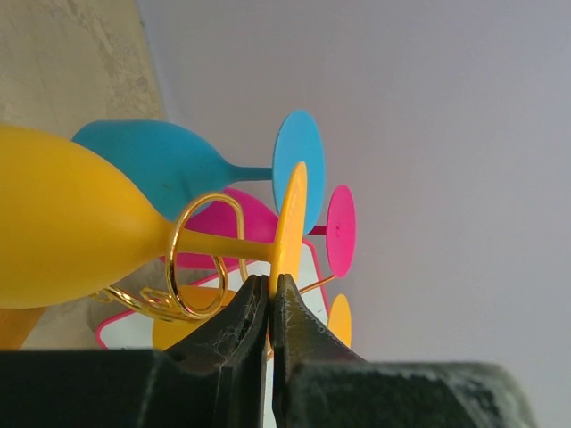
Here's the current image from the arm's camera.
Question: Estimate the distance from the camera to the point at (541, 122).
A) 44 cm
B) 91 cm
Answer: A) 44 cm

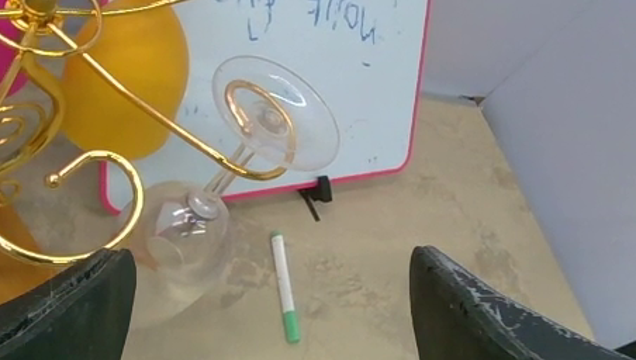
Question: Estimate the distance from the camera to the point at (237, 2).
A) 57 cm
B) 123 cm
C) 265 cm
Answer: A) 57 cm

